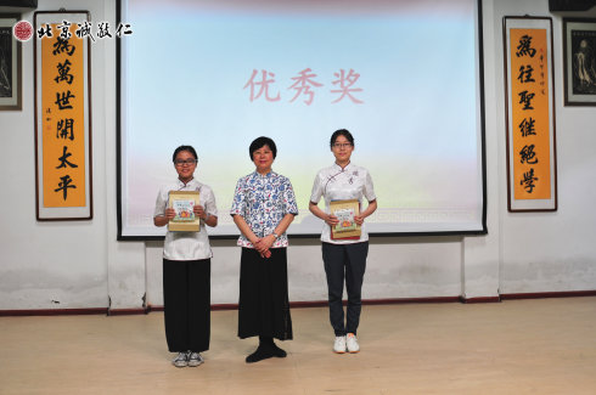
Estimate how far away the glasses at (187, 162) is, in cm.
412.0
